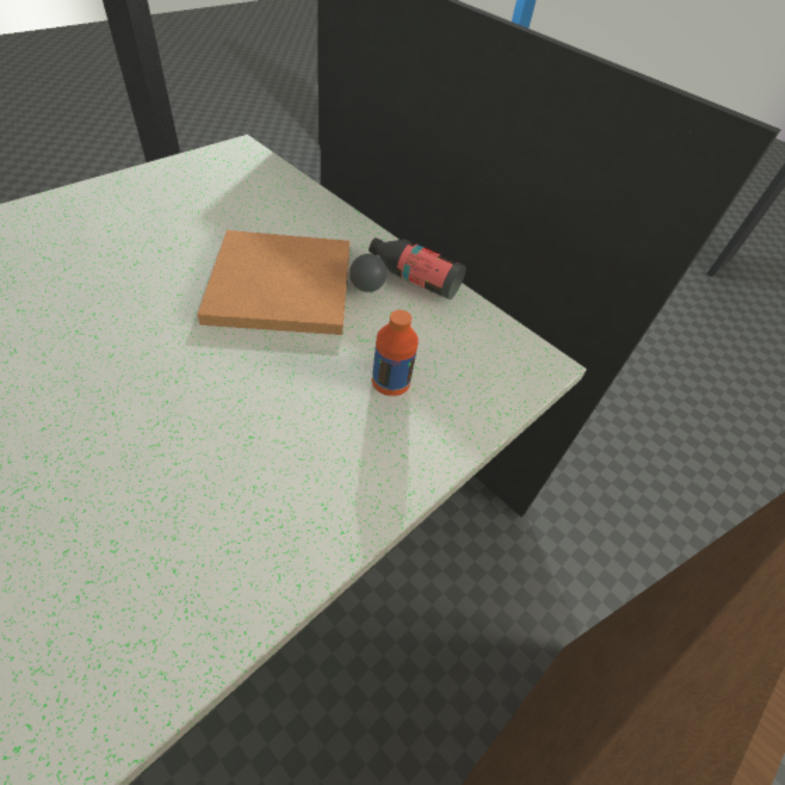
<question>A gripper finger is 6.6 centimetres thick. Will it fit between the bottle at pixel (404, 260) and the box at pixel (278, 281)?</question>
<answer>no</answer>
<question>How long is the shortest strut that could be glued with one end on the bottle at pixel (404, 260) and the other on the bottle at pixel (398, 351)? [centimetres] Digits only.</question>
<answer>18.0</answer>
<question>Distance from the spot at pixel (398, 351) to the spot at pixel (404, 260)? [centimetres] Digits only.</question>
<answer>27.4</answer>
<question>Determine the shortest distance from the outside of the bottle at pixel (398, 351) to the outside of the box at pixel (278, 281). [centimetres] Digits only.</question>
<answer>9.3</answer>
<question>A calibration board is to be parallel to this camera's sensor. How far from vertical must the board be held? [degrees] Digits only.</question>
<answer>50</answer>
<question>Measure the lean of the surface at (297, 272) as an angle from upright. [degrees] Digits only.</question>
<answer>90</answer>
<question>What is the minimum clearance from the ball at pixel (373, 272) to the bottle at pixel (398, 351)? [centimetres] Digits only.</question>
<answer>16.1</answer>
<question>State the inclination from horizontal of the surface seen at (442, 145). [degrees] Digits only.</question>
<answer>90</answer>
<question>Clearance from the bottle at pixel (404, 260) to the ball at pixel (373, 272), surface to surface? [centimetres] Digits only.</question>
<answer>1.4</answer>
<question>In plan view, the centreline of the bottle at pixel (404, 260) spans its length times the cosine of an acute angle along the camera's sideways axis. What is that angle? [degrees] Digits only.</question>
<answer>31</answer>
